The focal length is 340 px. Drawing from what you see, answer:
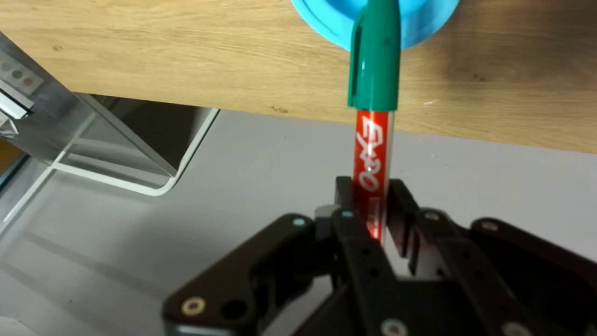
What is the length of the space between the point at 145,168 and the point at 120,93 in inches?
16.40

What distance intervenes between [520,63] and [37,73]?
1.02 meters

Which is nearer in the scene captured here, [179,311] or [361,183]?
[179,311]

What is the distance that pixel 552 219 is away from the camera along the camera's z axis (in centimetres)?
59.6

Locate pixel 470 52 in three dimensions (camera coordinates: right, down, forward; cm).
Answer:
(14.2, -9.8, 28.8)

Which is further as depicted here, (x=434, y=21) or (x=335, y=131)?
(x=335, y=131)

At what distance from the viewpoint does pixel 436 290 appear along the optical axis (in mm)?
91

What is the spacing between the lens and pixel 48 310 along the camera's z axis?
82.2cm

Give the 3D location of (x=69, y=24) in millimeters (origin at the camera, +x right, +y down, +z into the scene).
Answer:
(-308, -192, 454)

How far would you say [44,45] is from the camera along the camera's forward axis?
525 millimetres

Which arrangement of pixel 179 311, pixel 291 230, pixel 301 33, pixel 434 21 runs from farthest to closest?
pixel 301 33
pixel 434 21
pixel 291 230
pixel 179 311

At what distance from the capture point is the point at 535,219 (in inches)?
23.79

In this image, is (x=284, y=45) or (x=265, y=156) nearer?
(x=284, y=45)

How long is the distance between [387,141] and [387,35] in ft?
0.14

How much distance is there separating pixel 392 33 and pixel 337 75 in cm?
22.5

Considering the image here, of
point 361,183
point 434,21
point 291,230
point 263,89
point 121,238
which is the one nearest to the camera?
point 291,230

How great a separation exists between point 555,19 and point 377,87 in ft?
0.63

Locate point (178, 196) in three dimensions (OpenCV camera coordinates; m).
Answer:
(-0.315, 0.070, 0.878)

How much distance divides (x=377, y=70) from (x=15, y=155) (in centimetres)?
159.6

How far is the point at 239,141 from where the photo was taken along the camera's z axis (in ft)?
2.98

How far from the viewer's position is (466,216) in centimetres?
64.8

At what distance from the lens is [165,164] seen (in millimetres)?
891

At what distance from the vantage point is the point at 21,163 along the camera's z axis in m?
1.26
